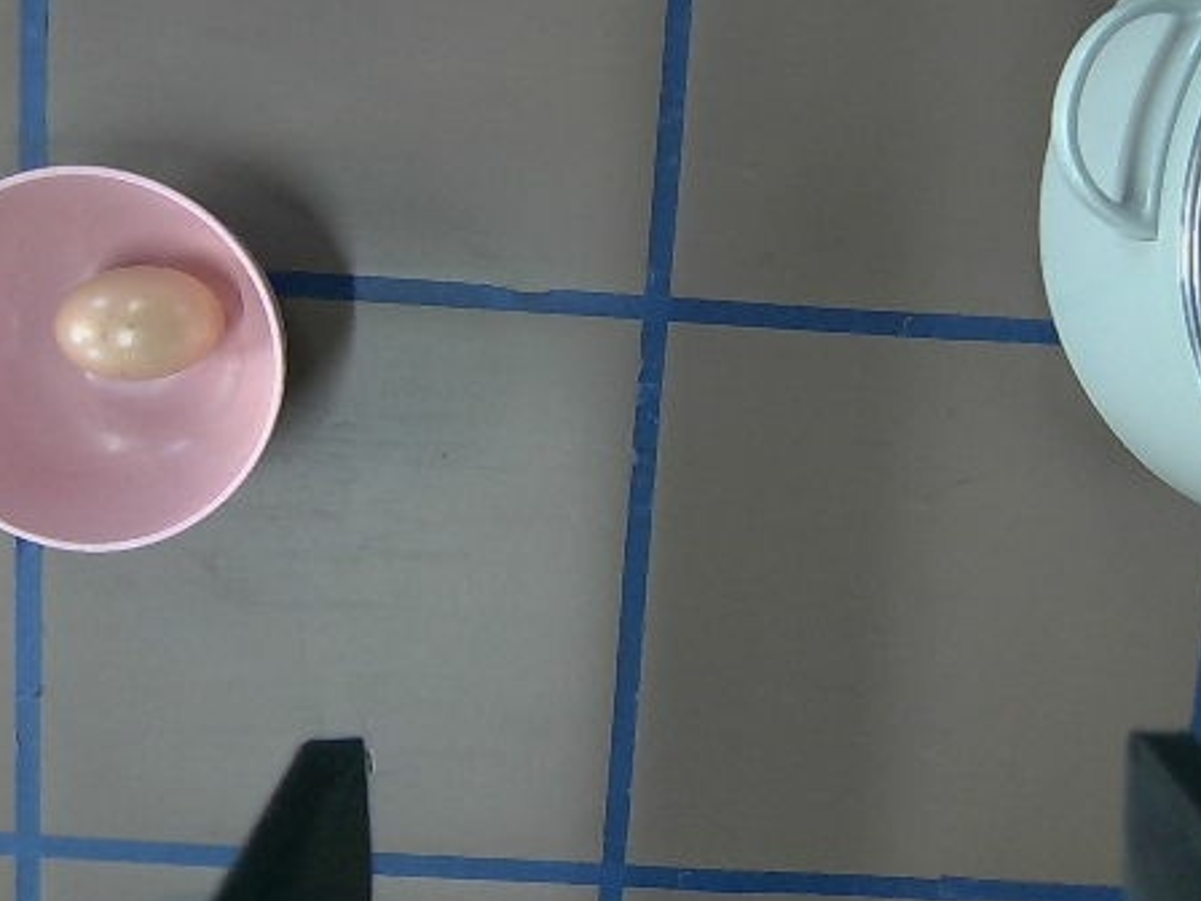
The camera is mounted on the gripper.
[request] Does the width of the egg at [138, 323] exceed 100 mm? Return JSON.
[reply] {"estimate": false}
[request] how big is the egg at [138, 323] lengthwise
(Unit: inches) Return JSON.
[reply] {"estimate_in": 2.3}
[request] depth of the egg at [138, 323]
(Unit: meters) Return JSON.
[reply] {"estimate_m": 0.442}
